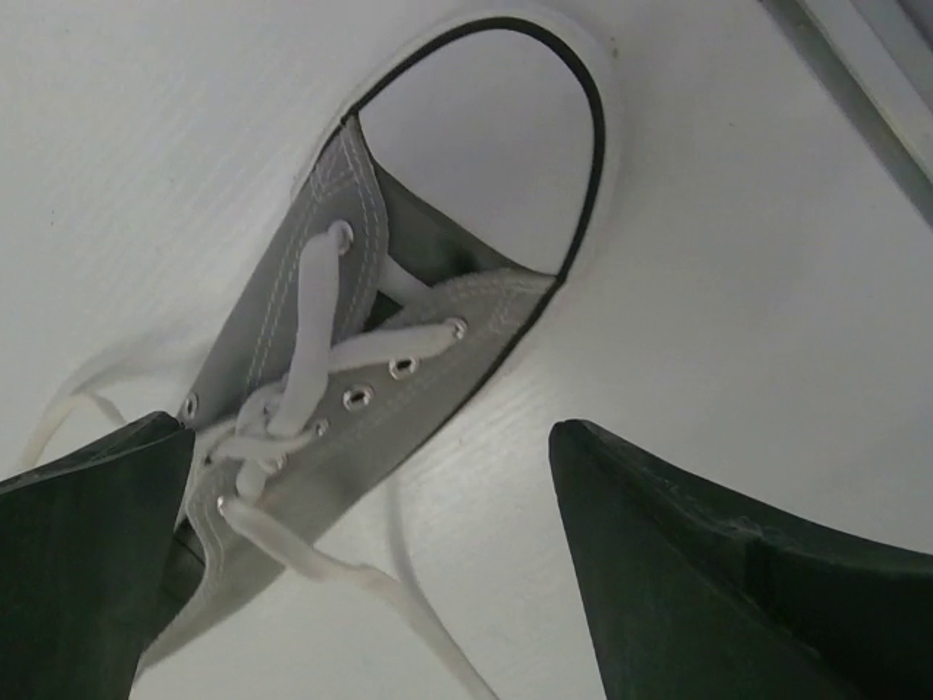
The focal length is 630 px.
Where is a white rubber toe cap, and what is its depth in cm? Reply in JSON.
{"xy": [480, 124], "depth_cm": 20.3}
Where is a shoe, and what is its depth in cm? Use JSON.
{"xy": [432, 239], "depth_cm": 18.7}
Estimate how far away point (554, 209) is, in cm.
20.9
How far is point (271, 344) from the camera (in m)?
0.188
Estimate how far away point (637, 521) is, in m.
0.099
